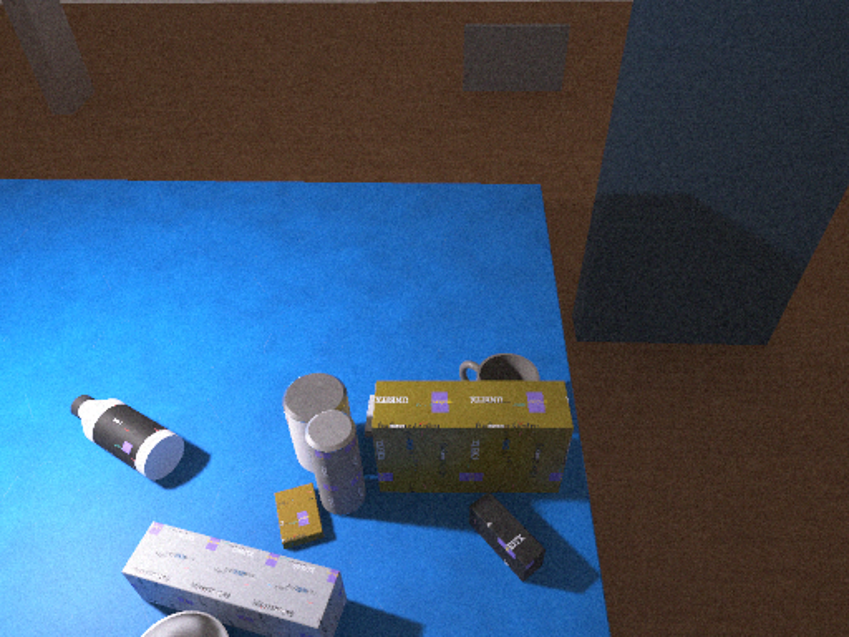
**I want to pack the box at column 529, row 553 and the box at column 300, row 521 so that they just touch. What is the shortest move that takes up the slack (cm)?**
16.4

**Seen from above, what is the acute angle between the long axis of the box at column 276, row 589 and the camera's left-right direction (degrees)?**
15

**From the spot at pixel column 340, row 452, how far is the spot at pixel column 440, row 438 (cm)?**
10.7

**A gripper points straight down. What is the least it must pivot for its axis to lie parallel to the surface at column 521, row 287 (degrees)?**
90

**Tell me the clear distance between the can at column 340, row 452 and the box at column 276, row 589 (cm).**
8.6

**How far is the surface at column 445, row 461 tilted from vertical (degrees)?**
0

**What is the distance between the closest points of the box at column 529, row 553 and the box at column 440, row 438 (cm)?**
2.0

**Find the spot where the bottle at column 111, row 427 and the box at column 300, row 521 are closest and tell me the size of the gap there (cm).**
13.8

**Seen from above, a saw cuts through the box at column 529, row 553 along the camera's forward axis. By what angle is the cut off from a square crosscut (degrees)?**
52

